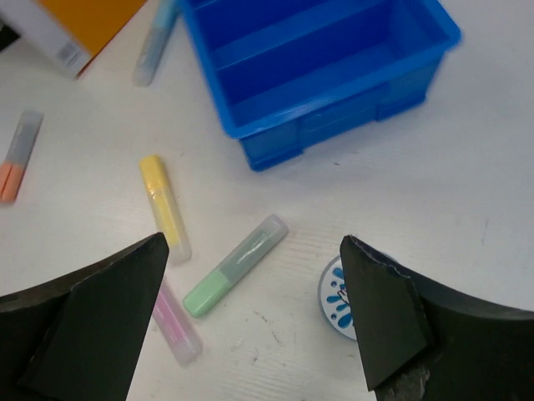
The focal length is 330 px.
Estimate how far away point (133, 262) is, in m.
0.114
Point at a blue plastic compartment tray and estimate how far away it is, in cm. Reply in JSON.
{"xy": [334, 125], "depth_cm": 30.6}
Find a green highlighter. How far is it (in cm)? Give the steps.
Pixel: (235, 266)
Edges: (188, 312), (281, 220)
Size in pixels = √((281 - 188)² + (312 - 220)²) = 131 px
Physical size ≈ 11.7 cm
Depth = focal length · physical size / size in pixels = 330 · 11.7 / 131 = 29.5 cm
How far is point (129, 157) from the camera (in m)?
0.369
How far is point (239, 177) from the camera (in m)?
0.337
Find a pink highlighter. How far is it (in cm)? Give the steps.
Pixel: (177, 327)
Edges: (160, 329), (185, 315)
Size in pixels = √((185 - 160)² + (329 - 315)²) = 29 px
Physical size ≈ 2.5 cm
Depth = focal length · physical size / size in pixels = 330 · 2.5 / 29 = 28.4 cm
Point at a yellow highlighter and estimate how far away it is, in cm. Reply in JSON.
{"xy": [164, 205], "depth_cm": 32.6}
